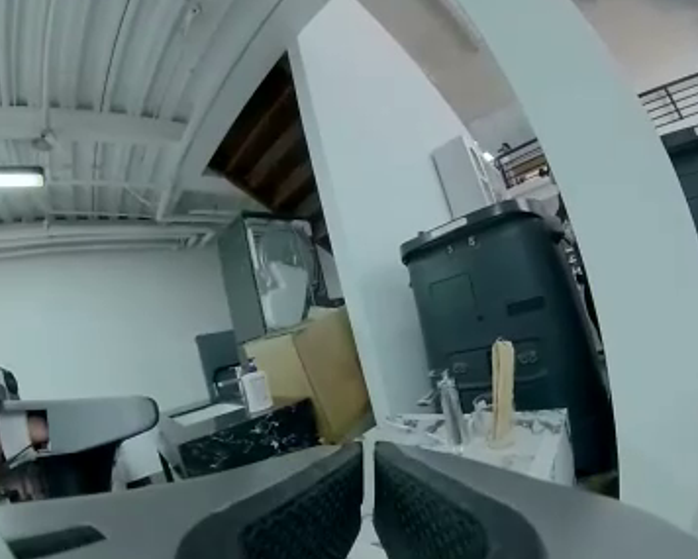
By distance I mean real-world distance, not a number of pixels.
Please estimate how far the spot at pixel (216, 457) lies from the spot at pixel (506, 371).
0.87 metres

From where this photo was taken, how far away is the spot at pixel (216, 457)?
0.80 metres

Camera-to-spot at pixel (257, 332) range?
1.88 metres

